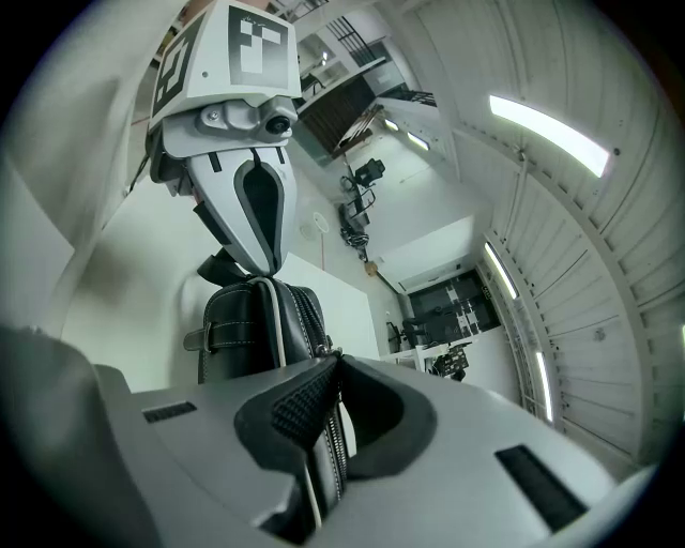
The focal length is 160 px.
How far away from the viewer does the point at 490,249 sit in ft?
8.032

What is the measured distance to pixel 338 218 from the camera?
3.216m

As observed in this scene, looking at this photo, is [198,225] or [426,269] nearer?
[198,225]

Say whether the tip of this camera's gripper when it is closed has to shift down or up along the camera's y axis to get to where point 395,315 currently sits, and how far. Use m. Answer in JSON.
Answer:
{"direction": "down", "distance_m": 0.962}

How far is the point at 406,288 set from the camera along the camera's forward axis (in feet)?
15.708

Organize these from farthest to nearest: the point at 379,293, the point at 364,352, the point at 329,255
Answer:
the point at 379,293 > the point at 329,255 > the point at 364,352

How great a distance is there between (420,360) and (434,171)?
410.6 centimetres

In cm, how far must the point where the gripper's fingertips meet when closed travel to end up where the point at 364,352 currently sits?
52.1

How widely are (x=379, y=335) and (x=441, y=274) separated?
2958 mm

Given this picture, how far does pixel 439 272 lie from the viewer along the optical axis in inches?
166.53

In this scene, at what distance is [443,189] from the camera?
299.3 cm

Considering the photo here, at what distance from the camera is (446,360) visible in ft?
4.346

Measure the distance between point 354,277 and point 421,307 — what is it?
305.4cm

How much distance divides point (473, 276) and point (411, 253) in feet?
8.311

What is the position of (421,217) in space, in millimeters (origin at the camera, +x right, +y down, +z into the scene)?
(1654, -1204, 3121)

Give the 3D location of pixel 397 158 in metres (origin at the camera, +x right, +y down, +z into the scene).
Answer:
(1.585, -3.358, 3.969)

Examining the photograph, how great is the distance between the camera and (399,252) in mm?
3373

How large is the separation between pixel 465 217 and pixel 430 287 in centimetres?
267.6

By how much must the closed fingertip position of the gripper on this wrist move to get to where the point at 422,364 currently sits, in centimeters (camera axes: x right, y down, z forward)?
(77.0, 81.1, 124.3)

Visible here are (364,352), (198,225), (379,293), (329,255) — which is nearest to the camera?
(198,225)

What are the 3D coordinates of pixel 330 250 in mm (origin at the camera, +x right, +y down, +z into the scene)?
(-198, -371, 2501)

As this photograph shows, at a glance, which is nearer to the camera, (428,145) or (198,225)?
(198,225)

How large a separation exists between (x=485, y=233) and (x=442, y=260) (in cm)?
122.7

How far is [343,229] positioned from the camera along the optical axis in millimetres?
3057

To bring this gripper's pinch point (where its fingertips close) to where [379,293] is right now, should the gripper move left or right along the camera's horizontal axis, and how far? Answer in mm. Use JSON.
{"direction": "right", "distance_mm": 831}

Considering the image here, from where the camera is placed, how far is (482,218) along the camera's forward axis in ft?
8.636

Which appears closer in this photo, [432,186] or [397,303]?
[432,186]
